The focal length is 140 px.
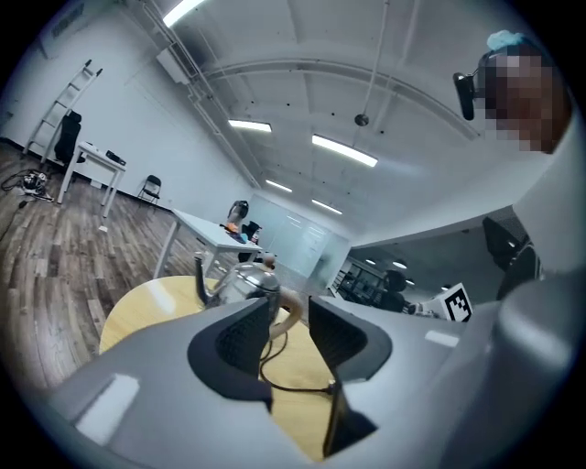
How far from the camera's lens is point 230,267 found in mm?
2577

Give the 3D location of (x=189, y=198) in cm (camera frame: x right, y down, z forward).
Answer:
(-335.1, -112.7, 395.5)

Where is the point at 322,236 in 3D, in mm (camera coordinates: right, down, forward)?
(1355, 199, 5738)

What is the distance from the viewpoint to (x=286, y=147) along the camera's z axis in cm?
413.4

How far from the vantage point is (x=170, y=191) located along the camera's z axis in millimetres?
3229

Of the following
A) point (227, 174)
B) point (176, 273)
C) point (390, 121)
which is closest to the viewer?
point (176, 273)

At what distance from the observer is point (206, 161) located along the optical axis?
3906 millimetres

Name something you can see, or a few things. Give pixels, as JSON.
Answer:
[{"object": "kettle", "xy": [246, 281]}]

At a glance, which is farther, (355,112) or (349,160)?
(349,160)

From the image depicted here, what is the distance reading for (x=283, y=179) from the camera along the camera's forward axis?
6.259 metres

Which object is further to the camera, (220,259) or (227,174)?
(227,174)

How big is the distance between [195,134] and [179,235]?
3.007 m

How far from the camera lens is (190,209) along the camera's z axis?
13.694 ft

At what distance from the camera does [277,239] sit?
596.9cm

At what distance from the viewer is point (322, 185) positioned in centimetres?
536.6

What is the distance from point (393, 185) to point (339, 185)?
1919mm

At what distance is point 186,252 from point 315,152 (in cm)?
411.5

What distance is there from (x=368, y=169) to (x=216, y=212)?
5.713 m
